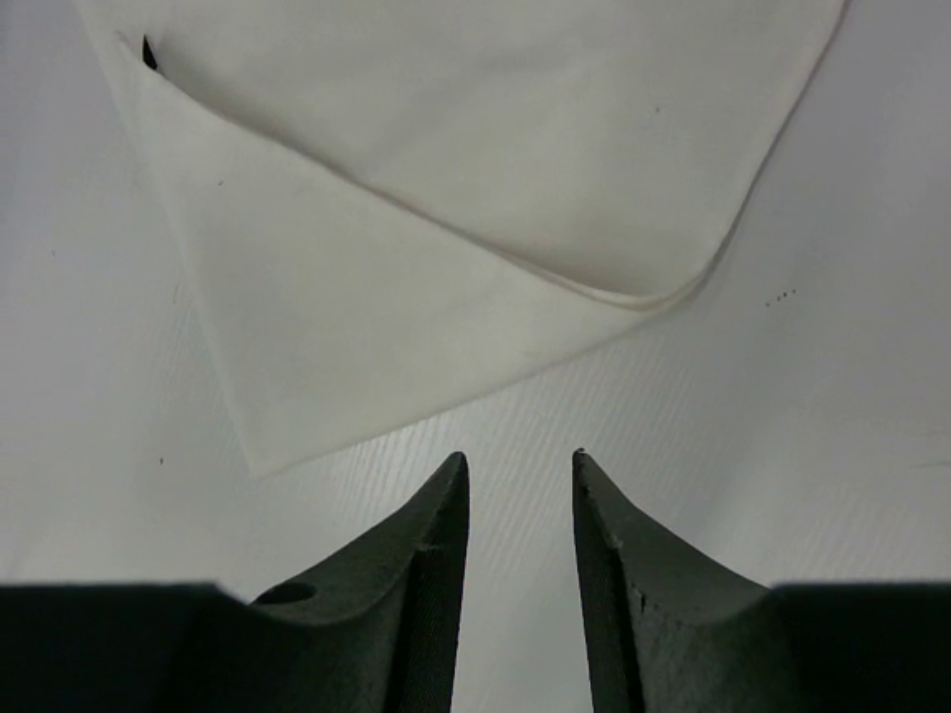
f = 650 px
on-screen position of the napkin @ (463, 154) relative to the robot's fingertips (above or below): Above.
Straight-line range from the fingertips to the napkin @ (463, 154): 20.0 centimeters.
